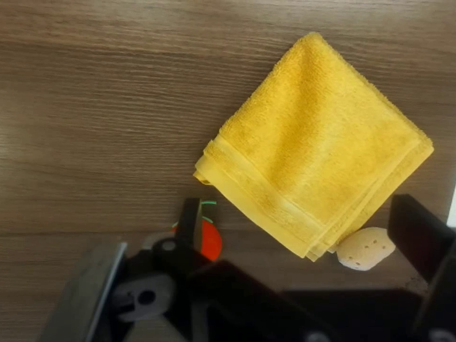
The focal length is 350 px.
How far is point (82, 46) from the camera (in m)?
0.325
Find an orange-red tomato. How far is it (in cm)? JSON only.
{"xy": [211, 242], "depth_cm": 37.2}
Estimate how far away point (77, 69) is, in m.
0.331
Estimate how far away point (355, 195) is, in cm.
35.5
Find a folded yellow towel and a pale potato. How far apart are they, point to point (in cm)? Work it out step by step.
Folded yellow towel: pixel (314, 147), depth ≈ 33.7 cm
Pale potato: pixel (366, 248), depth ≈ 37.1 cm
Difference across the image ≈ 12.2 cm
Depth difference = 37.1 − 33.7 = 3.4 cm
Distance = √(difference across the image² + depth difference²) = √(12.2² + 3.4²) = 12.7 cm
